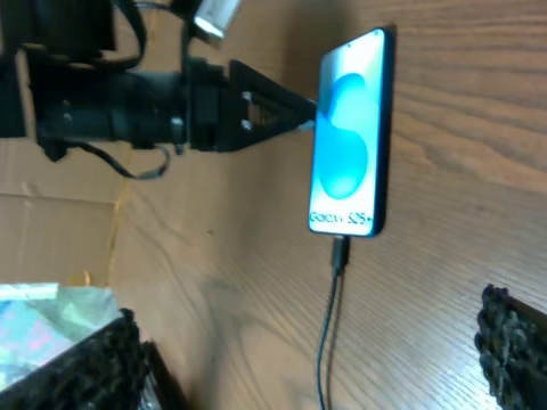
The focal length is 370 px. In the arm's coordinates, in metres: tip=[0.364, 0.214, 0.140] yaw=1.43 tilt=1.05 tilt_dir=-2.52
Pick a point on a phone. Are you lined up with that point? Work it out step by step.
Phone: at (348, 199)
Spot straight below the gripper: (524, 318)
Error right in the image ≈ -0.109 m
Error up in the image ≈ 0.083 m
Image right, in the arm's axes = (cos(yaw), sin(yaw)) = (cos(1.43), sin(1.43)) = (0.140, 0.990)
Image up, in the arm's axes = (-sin(yaw), cos(yaw)) = (-0.990, 0.140)
Move = error right · image right + error up · image up = -0.109 · (0.140, 0.990) + 0.083 · (-0.990, 0.140) = (-0.097, -0.096) m
Goal = tip + move = (0.364, 0.214) + (-0.097, -0.096) = (0.267, 0.118) m
Length of the move = √((-0.097)² + (-0.096)²) = 0.136 m
Lined up (within 0.02 m)? 0.136 ≥ 0.02, so no
